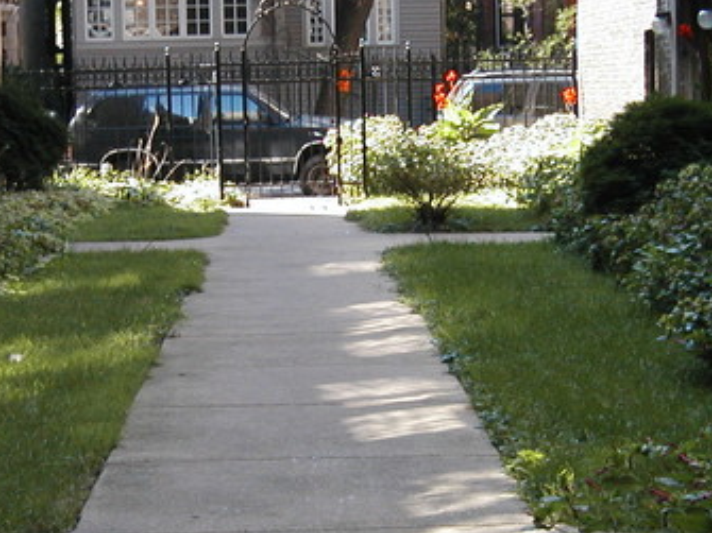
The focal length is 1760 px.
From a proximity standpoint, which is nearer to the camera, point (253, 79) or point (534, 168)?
point (534, 168)

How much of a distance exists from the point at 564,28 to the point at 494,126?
38.5 feet

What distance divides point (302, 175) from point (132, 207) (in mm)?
4035

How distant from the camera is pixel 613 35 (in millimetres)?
24593

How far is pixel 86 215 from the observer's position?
22623 mm

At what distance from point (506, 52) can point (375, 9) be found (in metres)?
3.45

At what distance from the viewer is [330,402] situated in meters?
10.2

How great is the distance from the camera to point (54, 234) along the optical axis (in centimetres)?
1947

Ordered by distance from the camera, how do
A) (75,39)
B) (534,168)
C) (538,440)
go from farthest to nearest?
(75,39)
(534,168)
(538,440)

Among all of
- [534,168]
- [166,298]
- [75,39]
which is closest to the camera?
[166,298]

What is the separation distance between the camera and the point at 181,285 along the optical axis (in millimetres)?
15203

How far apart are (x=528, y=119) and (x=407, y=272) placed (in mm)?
13930

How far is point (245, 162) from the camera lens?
27.0m

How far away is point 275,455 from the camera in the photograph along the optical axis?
881 centimetres

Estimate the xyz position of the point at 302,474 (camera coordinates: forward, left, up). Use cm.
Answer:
(838, 25, -99)

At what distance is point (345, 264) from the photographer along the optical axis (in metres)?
17.1

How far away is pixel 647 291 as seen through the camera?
12338mm

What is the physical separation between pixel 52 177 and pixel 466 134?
20.3 ft

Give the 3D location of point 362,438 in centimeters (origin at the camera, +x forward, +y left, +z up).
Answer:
(917, -3, -89)

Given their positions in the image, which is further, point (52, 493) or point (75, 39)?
point (75, 39)

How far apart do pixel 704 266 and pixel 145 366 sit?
361cm

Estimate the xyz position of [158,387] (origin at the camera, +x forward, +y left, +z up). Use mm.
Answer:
(10632, 1198, -735)
